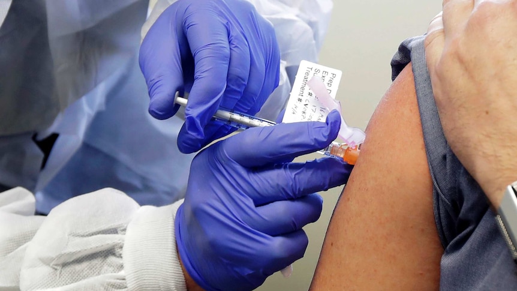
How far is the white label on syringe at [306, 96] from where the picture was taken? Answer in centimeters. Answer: Close to 32.4cm.
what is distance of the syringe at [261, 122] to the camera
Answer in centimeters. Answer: The syringe at [261, 122] sits about 35.5cm away.
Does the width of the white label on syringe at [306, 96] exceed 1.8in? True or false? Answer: False.
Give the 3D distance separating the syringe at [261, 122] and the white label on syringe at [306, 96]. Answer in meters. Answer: ~0.044m
